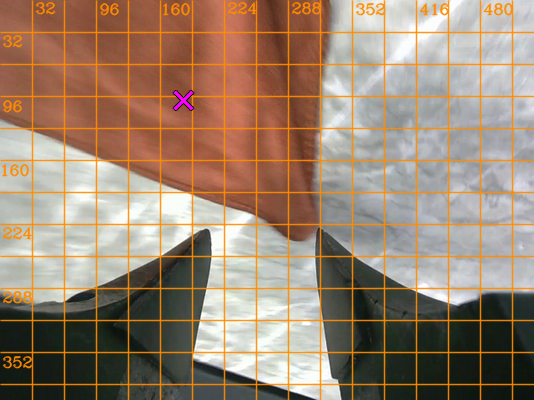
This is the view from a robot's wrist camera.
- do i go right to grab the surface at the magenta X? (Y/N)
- N
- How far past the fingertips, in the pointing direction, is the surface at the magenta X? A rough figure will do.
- The forward offset of the surface at the magenta X from the gripper's fingertips along the gripper's axis is 6cm.
